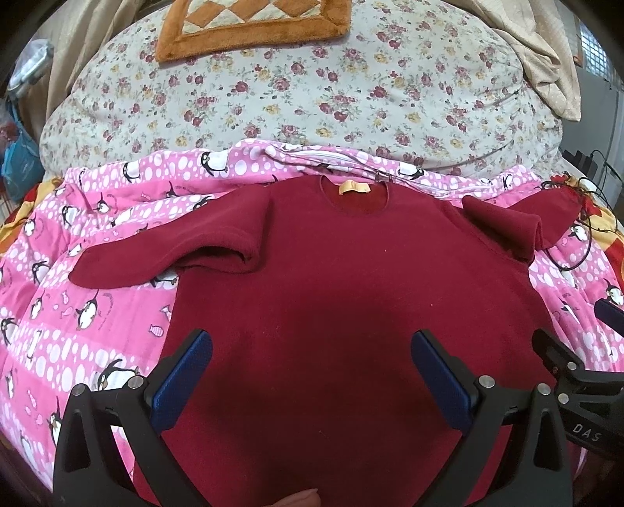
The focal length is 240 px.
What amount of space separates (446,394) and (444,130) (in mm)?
470

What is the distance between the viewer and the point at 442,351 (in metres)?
0.09

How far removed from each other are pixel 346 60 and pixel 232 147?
277 mm

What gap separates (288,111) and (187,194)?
0.740ft

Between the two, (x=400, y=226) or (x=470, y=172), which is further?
(x=470, y=172)

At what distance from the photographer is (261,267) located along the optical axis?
0.22 m

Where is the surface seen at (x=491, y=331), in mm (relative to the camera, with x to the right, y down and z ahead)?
(152, 59, 155)

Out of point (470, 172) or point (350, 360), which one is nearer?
point (350, 360)

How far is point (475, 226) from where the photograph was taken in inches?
10.96

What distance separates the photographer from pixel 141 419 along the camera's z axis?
46 mm

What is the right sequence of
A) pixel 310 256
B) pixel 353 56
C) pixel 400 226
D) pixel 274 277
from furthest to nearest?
pixel 353 56, pixel 400 226, pixel 310 256, pixel 274 277

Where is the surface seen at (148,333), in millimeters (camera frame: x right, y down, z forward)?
(-136, 59, 159)

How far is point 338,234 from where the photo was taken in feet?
0.85

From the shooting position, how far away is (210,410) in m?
0.12

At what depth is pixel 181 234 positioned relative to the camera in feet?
0.71

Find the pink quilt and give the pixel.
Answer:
[78,312]

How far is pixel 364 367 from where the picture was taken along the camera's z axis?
14.5 centimetres

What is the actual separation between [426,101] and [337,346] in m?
0.48
